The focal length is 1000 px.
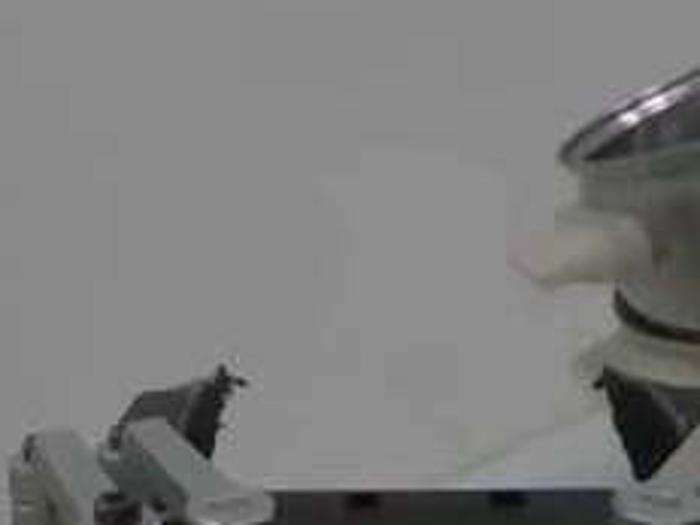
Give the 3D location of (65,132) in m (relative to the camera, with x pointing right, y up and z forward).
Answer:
(-0.202, 0.093, 0.705)

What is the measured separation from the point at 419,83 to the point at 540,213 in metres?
0.13

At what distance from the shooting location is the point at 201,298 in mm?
734

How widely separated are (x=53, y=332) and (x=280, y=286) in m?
0.17

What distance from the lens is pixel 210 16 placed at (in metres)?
0.69

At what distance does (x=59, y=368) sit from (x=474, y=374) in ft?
1.00

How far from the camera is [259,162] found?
0.71 m

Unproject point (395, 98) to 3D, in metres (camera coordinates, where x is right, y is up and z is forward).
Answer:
(0.033, 0.118, 0.709)

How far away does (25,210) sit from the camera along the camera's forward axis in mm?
715

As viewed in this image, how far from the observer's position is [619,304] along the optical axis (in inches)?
17.06

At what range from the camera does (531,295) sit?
2.446 ft

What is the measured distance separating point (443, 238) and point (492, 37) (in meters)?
0.15

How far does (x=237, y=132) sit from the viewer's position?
71.0cm

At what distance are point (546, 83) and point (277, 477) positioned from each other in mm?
353

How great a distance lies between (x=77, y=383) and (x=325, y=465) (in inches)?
7.57

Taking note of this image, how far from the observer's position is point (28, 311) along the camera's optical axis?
73.0 centimetres

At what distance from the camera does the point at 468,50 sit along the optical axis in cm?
70.5

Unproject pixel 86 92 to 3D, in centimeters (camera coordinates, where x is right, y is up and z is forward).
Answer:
(-18.7, 12.1, 70.0)
